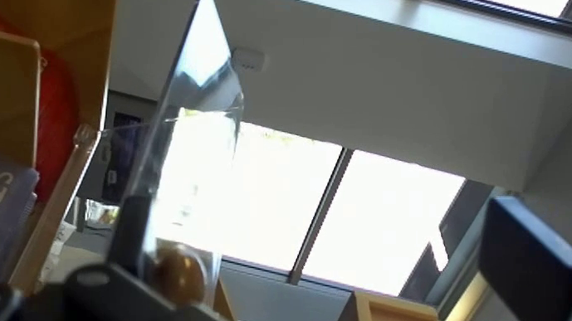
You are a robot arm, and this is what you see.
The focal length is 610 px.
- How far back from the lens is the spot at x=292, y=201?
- 3.02 meters
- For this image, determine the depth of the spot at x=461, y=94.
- 2.33 meters
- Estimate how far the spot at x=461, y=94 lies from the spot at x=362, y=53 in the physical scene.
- 0.40 meters
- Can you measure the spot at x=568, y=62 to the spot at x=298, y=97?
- 0.94 meters
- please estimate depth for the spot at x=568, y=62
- 2.28 meters
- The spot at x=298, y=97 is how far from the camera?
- 2.35 meters
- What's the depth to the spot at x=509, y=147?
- 2.46 meters
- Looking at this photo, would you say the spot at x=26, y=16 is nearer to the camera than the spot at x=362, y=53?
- yes
